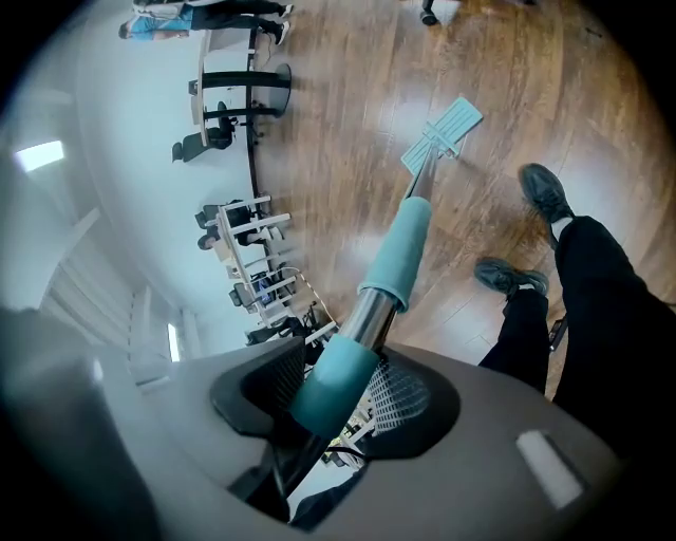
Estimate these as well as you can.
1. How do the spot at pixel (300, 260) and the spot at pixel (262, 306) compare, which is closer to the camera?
The spot at pixel (300, 260)
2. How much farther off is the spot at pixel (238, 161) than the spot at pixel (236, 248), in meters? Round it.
~0.3 m
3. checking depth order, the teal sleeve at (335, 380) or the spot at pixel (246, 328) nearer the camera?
The teal sleeve at (335, 380)
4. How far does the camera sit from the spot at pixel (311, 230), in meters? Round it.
~1.1 m
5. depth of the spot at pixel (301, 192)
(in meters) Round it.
~1.0 m
